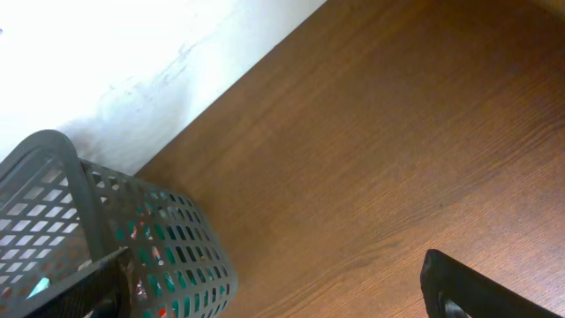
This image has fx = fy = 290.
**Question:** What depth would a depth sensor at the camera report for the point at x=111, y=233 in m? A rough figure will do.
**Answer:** 0.28 m, roughly.

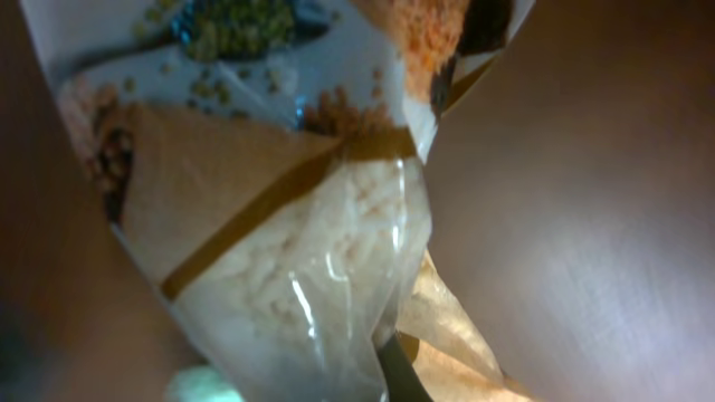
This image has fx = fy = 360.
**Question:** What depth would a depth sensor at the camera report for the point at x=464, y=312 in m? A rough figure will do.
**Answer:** 0.28 m, roughly.

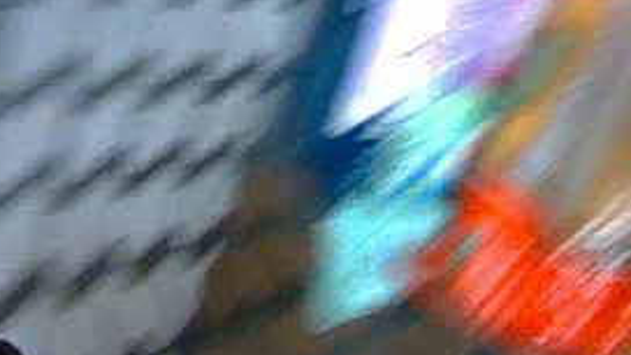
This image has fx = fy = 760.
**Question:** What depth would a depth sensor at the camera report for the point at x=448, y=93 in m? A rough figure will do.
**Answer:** 0.26 m, roughly.

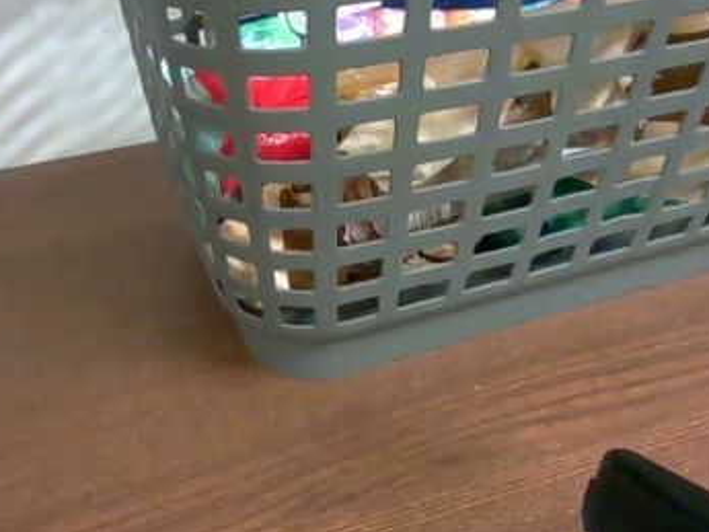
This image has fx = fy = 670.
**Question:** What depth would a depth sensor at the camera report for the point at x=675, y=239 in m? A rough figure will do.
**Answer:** 0.39 m, roughly.

